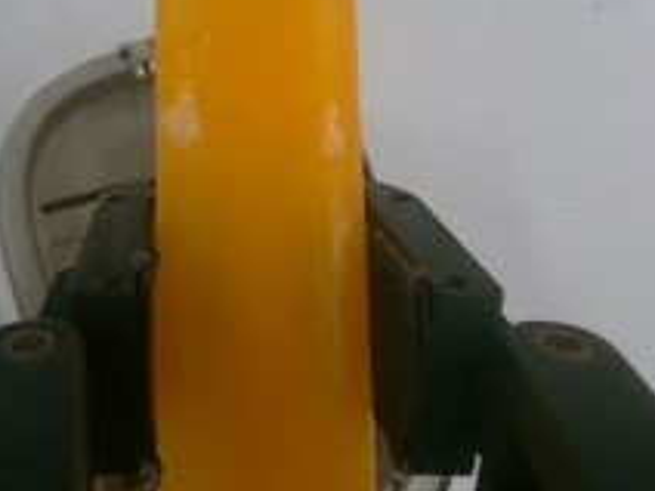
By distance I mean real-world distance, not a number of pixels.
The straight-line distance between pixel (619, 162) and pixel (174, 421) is 187 mm.
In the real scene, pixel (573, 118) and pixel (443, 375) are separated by 167 mm, point to point.
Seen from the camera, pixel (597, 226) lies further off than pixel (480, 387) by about 142 mm.
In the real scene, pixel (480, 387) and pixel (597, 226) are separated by 158 mm, point to point.
